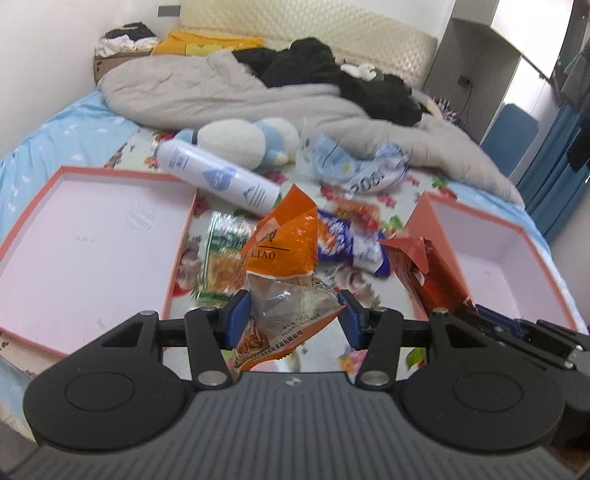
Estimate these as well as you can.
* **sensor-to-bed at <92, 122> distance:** 58.1 cm
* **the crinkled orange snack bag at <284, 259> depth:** 15.1 cm
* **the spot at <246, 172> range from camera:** 42.6 cm
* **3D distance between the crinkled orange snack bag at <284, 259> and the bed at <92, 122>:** 78.3 cm
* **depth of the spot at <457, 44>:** 143.6 cm
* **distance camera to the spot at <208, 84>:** 75.7 cm
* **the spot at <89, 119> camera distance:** 59.0 cm
